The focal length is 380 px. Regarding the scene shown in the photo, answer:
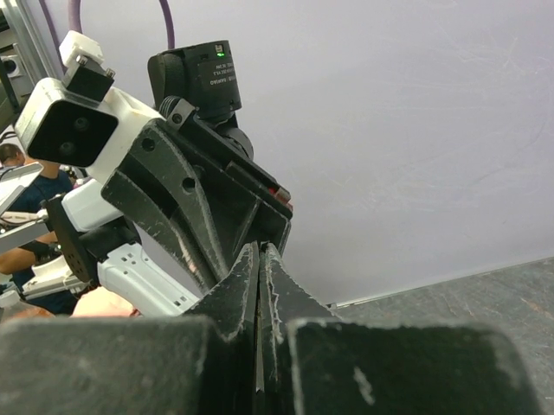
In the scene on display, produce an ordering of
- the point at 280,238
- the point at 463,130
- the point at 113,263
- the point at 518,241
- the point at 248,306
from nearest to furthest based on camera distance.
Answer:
the point at 248,306 → the point at 280,238 → the point at 113,263 → the point at 463,130 → the point at 518,241

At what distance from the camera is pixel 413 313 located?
61.4 centimetres

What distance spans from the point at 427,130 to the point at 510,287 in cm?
29.1

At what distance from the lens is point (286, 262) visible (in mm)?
760

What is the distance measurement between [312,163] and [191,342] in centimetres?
67.0

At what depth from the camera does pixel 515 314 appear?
1.802 feet

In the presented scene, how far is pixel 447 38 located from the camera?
0.617 meters

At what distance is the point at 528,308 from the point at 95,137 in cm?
61.2

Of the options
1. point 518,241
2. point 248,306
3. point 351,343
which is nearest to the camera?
point 351,343

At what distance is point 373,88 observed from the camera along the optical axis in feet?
2.121

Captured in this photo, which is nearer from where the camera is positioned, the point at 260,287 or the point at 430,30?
the point at 260,287

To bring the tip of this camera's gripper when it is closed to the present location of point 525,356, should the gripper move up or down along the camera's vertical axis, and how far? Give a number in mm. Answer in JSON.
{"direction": "down", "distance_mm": 171}

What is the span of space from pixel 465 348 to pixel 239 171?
194mm

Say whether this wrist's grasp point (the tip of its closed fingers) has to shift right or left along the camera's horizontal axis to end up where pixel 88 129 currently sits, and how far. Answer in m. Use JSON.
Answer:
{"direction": "left", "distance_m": 0.101}

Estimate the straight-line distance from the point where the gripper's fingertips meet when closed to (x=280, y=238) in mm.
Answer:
74

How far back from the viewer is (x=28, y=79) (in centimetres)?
62.9

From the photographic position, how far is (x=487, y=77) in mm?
633

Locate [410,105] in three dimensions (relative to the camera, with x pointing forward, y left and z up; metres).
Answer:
(0.653, -0.230, 0.176)

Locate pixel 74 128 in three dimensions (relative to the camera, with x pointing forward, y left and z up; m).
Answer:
(0.205, 0.113, 0.044)

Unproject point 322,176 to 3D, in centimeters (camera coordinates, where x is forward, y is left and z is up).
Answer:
(69.9, -8.4, 5.7)

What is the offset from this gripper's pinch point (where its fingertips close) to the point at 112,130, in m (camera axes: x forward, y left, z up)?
(0.070, 0.091, 0.063)

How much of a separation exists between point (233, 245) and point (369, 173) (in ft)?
1.761

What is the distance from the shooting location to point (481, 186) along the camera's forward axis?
27.25 inches

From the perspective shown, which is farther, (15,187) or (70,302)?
(70,302)

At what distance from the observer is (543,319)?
0.526 metres

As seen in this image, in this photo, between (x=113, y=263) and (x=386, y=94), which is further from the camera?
(x=386, y=94)

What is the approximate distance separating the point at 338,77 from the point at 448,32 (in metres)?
0.188
